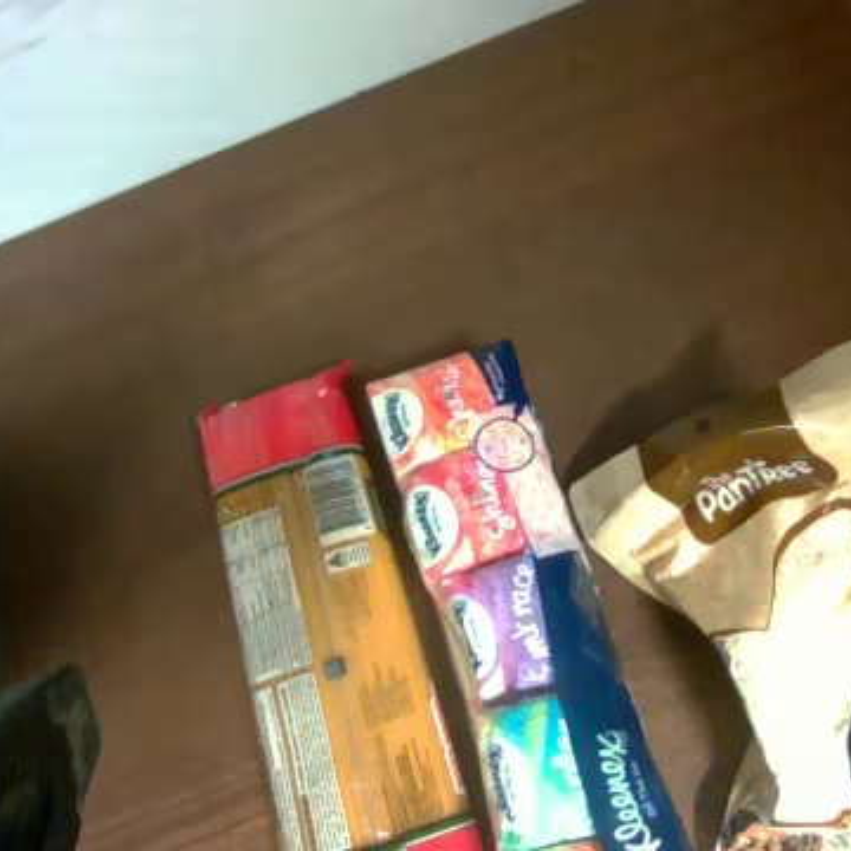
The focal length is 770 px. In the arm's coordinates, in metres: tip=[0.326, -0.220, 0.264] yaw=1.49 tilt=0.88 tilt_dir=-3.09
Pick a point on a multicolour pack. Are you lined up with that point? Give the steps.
Multicolour pack: pixel (568, 767)
Going straight down, the gripper lands at: (562, 756)
Error right in the picture ≈ 0.002 m
Error up in the picture ≈ -0.003 m
Picture right, in the arm's axes = (cos(yaw), sin(yaw)) = (cos(1.49), sin(1.49)) = (0.081, 0.997)
Picture up, in the arm's axes = (-sin(yaw), cos(yaw)) = (-0.997, 0.081)
Move = error right · picture right + error up · picture up = 0.002 · (0.081, 0.997) + (-0.003) · (-0.997, 0.081) = (0.003, 0.002) m
Target = tip + move = (0.326, -0.220) + (0.003, 0.002) = (0.329, -0.218) m
Distance to move = √(0.003² + 0.002²) = 0.004 m
Lined up (within 0.02 m)? 0.004 < 0.02, so yes
